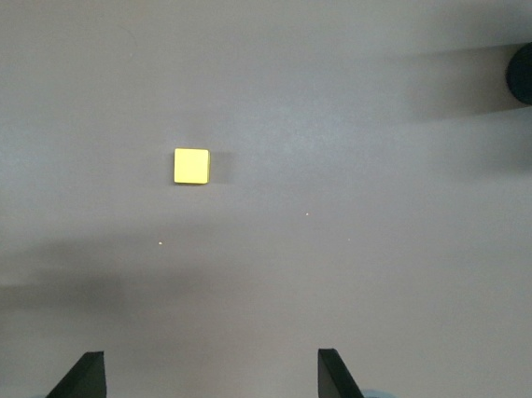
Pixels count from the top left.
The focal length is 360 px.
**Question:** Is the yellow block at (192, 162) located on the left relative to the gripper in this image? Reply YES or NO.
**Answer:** YES.

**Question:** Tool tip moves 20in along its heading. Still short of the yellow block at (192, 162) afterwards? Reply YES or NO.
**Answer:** NO.

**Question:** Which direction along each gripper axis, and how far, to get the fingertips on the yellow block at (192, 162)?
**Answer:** 1.9in to the left; 4.3in up; 14.9in forward.

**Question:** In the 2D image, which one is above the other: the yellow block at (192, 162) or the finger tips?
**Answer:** The yellow block at (192, 162).

